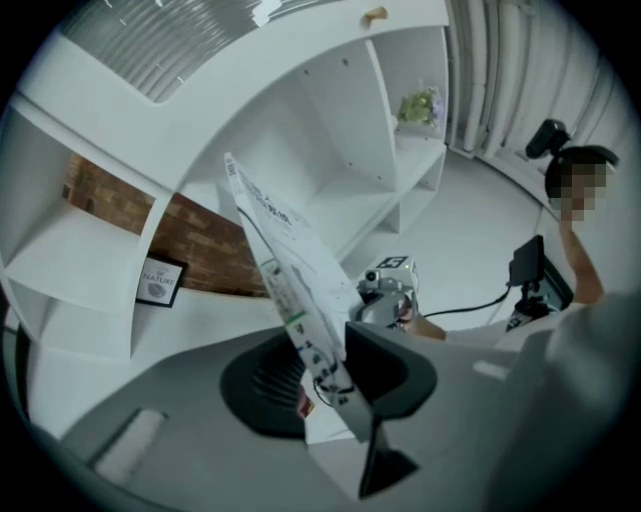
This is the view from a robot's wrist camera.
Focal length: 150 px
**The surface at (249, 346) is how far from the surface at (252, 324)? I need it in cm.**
77 cm.

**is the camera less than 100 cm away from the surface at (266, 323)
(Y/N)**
Y.

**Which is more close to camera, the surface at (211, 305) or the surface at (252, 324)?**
The surface at (211, 305).

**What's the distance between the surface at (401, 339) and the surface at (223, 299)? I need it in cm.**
68 cm.

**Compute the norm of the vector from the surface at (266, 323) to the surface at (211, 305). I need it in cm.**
34 cm.

